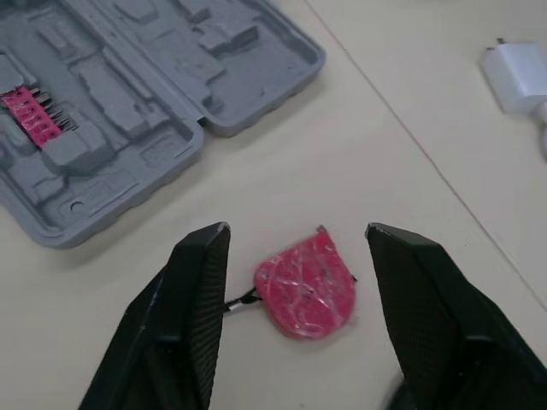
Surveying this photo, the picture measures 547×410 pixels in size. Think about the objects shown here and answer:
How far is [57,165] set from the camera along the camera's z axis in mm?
201

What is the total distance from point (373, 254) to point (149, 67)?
0.219 meters

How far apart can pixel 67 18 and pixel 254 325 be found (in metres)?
0.262

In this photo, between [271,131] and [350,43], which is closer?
[271,131]

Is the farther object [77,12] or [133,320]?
[77,12]

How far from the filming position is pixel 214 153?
0.770 ft

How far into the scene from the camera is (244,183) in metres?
0.233

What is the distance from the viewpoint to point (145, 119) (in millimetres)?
227

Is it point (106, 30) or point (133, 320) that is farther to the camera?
point (106, 30)

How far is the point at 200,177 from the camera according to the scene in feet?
0.738

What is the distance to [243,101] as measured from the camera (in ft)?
0.842

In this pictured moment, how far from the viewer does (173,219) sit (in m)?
0.211

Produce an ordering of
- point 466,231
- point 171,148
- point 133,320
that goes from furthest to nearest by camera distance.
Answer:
point 466,231
point 171,148
point 133,320

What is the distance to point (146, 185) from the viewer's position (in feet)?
0.660

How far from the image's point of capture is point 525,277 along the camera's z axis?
25.4cm

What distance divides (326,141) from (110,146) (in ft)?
0.510

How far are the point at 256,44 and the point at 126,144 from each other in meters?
0.141

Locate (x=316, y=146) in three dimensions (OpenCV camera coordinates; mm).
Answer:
(33, -49, 259)

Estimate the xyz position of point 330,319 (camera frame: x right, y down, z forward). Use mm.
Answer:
(33, 65, 197)

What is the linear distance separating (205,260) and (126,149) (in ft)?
0.578

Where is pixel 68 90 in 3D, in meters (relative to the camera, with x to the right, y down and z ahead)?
(-0.141, -0.082, 0.227)

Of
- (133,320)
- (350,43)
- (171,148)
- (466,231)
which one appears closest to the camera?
(133,320)
